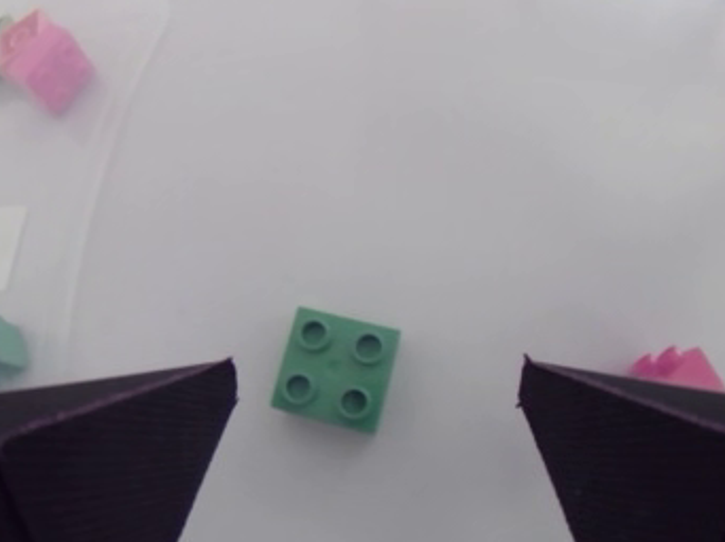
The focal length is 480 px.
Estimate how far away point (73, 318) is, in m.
0.159
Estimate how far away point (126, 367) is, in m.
0.152
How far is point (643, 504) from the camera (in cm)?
5.7
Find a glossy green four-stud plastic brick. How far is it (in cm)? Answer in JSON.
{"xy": [344, 367], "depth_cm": 13.3}
